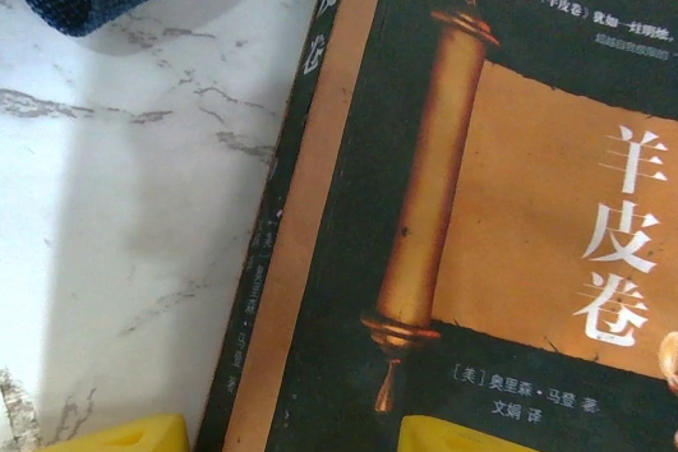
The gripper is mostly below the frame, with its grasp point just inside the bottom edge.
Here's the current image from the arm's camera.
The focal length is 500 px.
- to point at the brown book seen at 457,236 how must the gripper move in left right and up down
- Needs 3.2 centimeters right and 3.2 centimeters up to point at the brown book seen at 457,236.
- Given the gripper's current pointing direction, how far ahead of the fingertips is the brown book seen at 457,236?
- Estimated 2.4 centimeters.
